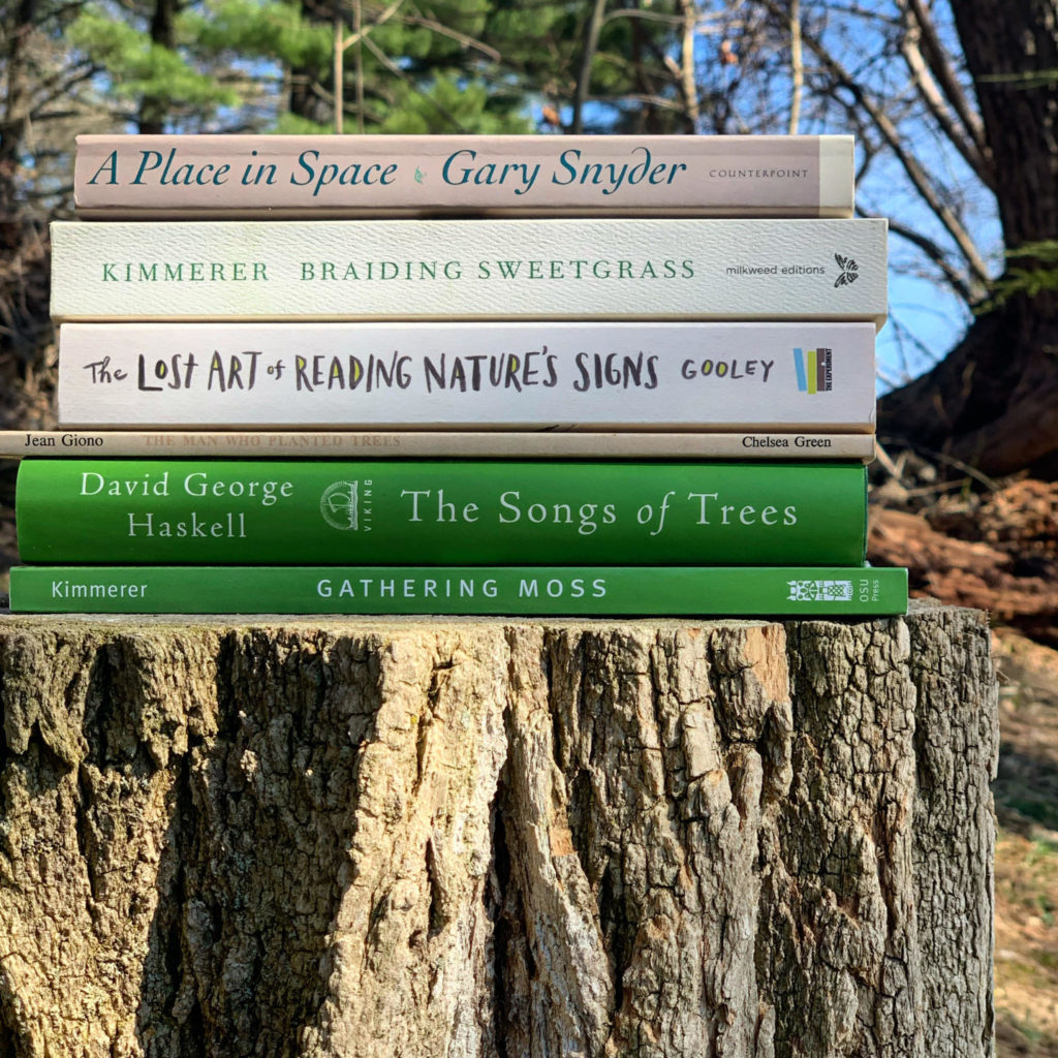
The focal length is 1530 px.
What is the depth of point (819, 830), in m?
0.382
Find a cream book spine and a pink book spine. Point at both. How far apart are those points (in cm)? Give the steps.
Cream book spine: at (471, 270), depth ≈ 39.7 cm
Pink book spine: at (460, 178), depth ≈ 39.8 cm
Gap in the image plane ≈ 2.4 cm
Depth gap = 39.8 − 39.7 = 0.1 cm
Distance = √(gap in the image plane² + depth gap²) = √(2.4² + 0.1²) = 2.4 cm
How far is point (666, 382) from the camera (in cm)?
39.4
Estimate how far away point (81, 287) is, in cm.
39.7
